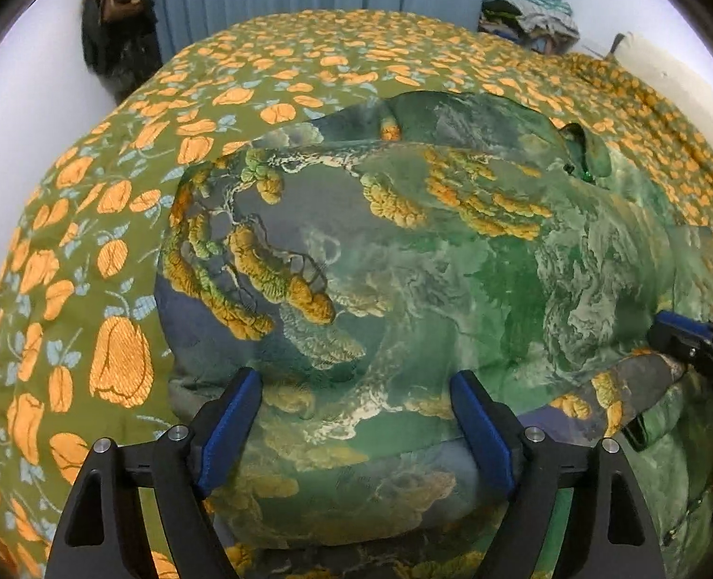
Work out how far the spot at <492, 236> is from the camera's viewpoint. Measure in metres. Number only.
0.109

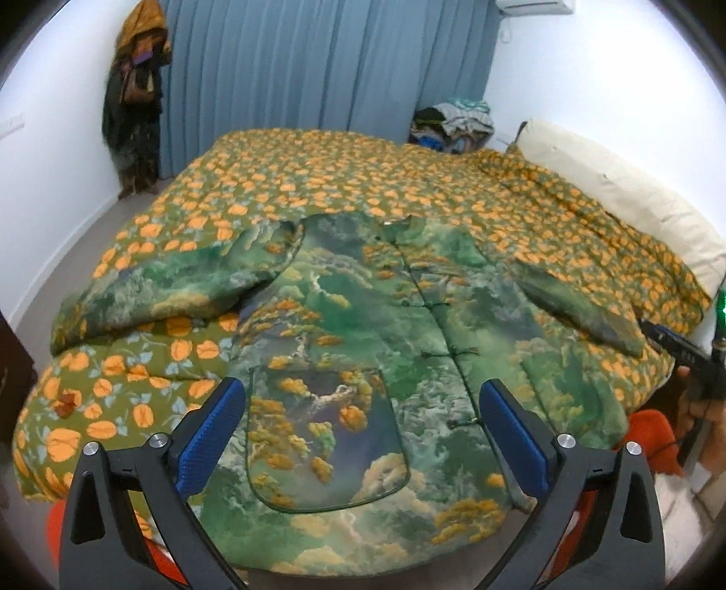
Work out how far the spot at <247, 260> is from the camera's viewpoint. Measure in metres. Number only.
0.413

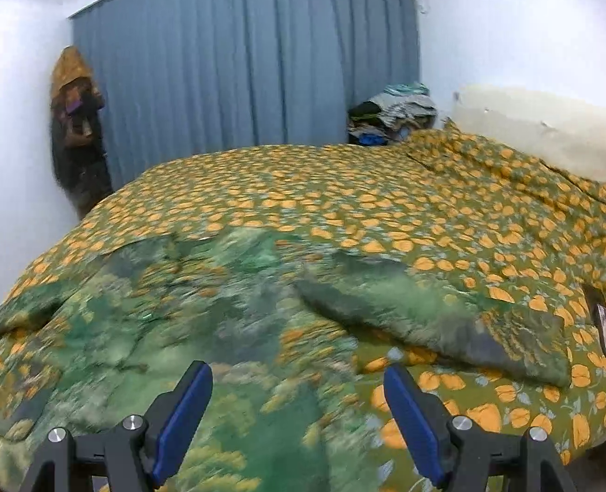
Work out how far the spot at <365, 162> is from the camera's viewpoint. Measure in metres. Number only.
1.346

